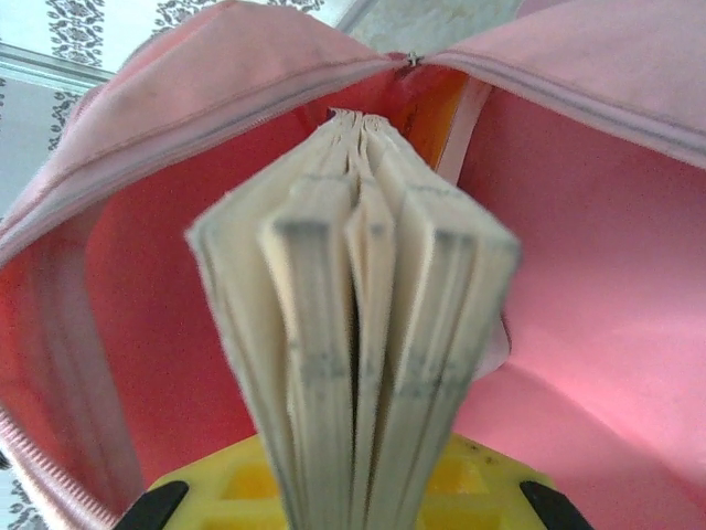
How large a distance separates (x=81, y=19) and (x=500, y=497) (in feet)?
2.710

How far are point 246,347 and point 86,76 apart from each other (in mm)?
898

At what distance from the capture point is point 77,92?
29.74 inches

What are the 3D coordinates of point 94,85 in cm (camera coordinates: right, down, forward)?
(-45.6, -32.4, 75.7)

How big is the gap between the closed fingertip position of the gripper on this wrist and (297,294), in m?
0.054

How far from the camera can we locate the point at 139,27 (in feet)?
2.153

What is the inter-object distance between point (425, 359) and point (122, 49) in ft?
2.762

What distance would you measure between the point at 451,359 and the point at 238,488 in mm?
37

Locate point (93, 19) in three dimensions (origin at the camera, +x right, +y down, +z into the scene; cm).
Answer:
(-38.8, -37.3, 64.0)

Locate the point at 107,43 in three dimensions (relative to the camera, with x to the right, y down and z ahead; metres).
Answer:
(-0.395, -0.364, 0.690)

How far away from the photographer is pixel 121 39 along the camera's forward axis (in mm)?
682

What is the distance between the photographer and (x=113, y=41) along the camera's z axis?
26.97 inches

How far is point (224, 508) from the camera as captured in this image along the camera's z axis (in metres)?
0.057

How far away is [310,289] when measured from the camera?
50 millimetres

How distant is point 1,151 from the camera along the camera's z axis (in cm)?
68.8

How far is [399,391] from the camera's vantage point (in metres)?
0.053

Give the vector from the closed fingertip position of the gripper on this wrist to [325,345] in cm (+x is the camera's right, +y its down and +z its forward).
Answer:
(-0.4, -2.6, -4.2)

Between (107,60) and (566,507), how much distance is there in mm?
894

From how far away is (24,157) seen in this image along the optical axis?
70.4cm
